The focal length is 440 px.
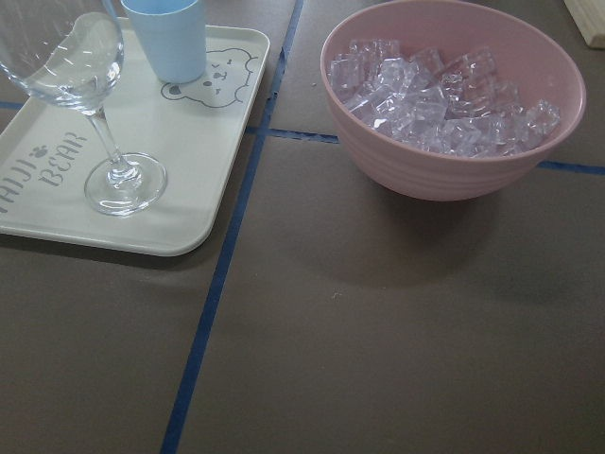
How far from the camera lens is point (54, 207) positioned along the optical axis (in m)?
0.375

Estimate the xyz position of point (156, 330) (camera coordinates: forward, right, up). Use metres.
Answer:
(0.314, -0.104, -0.072)

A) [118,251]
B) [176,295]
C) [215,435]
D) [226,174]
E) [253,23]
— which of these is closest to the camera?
[215,435]

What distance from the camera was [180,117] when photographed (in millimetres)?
440

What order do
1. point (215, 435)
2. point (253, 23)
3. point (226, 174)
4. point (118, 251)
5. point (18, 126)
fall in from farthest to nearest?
point (253, 23) → point (18, 126) → point (226, 174) → point (118, 251) → point (215, 435)

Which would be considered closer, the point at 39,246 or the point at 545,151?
the point at 545,151

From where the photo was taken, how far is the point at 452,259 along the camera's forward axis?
351 mm

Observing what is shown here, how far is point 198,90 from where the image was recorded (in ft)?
1.524

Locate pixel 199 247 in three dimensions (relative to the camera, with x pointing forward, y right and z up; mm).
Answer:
(355, -83, -14)

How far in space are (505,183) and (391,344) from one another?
14.4cm

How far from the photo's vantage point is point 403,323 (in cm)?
31.9

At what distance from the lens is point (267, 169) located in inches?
15.90

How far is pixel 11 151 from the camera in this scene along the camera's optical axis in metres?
0.411

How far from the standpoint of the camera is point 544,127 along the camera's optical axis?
335 millimetres

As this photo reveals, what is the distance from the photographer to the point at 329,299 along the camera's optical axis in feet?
1.081

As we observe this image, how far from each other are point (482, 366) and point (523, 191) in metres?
0.174

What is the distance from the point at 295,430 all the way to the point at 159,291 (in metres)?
0.142

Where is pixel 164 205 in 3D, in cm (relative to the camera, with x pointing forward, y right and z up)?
(37.7, -11.8, 2.0)

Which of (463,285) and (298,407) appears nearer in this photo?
(298,407)

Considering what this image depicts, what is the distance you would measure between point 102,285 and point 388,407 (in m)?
0.226

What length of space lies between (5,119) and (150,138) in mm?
155

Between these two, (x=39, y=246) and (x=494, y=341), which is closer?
(x=494, y=341)

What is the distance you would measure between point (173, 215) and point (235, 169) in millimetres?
72
